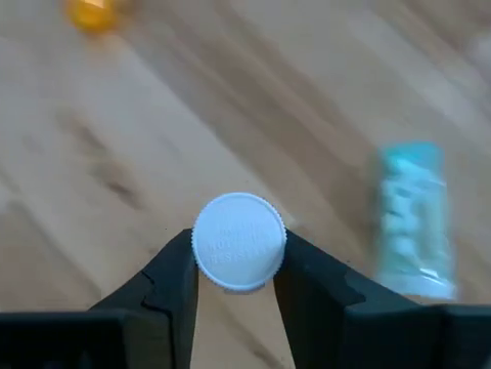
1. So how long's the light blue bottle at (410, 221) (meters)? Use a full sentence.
The overall length of the light blue bottle at (410, 221) works out to 0.067 m.
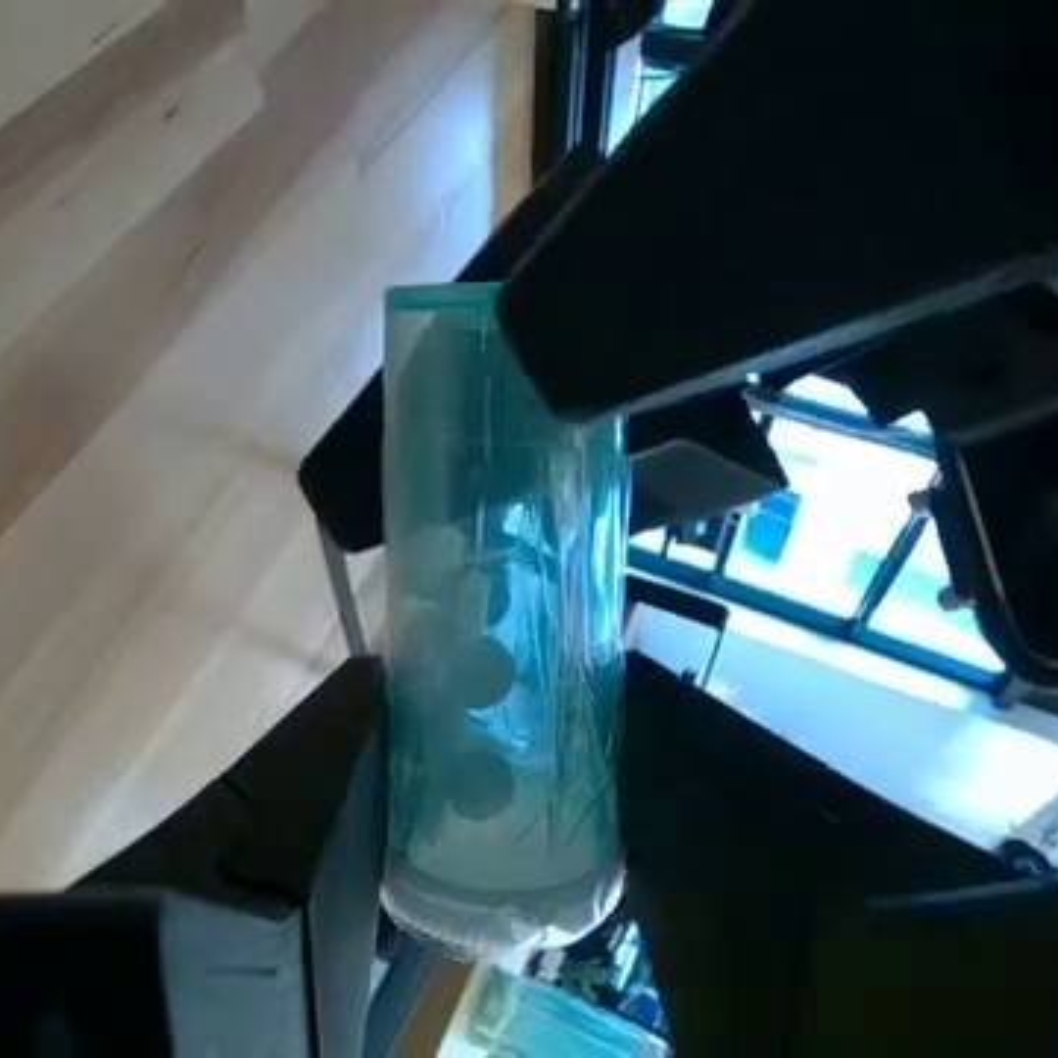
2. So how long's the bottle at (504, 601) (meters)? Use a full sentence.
The overall length of the bottle at (504, 601) works out to 0.062 m.
